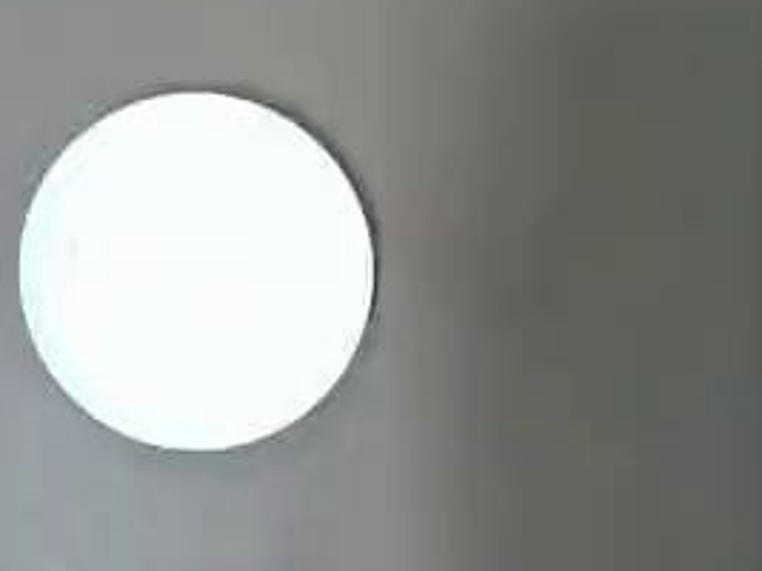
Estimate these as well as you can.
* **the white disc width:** 187 mm
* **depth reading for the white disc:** 593 mm
